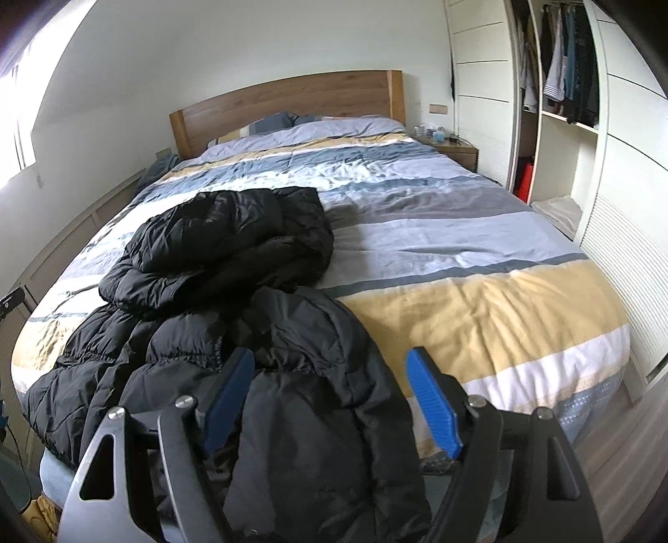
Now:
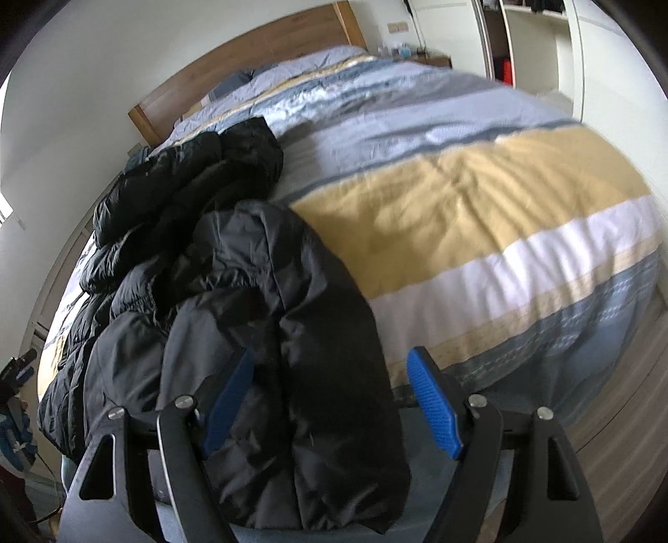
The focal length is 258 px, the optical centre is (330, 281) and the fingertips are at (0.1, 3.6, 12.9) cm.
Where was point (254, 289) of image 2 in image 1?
[322, 379]
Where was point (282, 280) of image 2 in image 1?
[354, 381]
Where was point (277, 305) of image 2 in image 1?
[350, 399]
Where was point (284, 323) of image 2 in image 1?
[361, 415]
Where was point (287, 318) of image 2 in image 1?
[363, 412]
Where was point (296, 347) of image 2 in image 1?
[374, 435]
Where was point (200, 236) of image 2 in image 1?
[259, 307]
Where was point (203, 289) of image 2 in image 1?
[270, 364]
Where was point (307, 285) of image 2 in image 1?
[372, 389]
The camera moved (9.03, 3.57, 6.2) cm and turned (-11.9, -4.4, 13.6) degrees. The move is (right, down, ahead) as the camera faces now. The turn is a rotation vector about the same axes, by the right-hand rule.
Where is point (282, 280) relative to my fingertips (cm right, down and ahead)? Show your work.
Same point in image 1: (354, 381)
Lens distortion: small
Without the rotation = (354, 381) rotated by (11.9, 4.4, -13.6) degrees = (388, 314)
Disparity in x = 388 - 282 = 106 px
Pixels from centre = 388 - 330 = 58 px
Depth = (focal length · move right - pixels from centre · move ahead) / disparity = (258 · 9.03 - 58 · 6.2) / 106 = (2329.74 - 359.6) / 106 = 1970.14 / 106 = 18.6 cm
Right of the camera = (x - centre x) · depth / focal length = (282 - 330) · 18.6 / 258 = -3.5 cm
Down from the camera = (y - centre y) · depth / focal length = (280 - 281) · 18.6 / 258 = -0.1 cm
From the fingertips = (right, down, depth) - fingertips = (-3.5, -0.1, 18.6) - (0.1, 3.6, 12.9) = (-3.6, -3.7, 5.7) cm
Is that point where the fingertips would close? no
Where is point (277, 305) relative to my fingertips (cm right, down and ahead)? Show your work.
Same point in image 1: (350, 399)
Lens distortion: small
Without the rotation = (350, 399) rotated by (11.9, 4.4, -13.6) degrees = (388, 331)
Disparity in x = 388 - 277 = 111 px
Pixels from centre = 388 - 330 = 58 px
Depth = (focal length · move right - pixels from centre · move ahead) / disparity = (258 · 9.03 - 58 · 6.2) / 111 = (2329.74 - 359.6) / 111 = 1970.14 / 111 = 17.7 cm
Right of the camera = (x - centre x) · depth / focal length = (277 - 330) · 17.7 / 258 = -3.6 cm
Down from the camera = (y - centre y) · depth / focal length = (305 - 281) · 17.7 / 258 = 1.6 cm
From the fingertips = (right, down, depth) - fingertips = (-3.6, 1.6, 17.7) - (0.1, 3.6, 12.9) = (-3.7, -2.0, 4.8) cm
Is that point where the fingertips would close? no
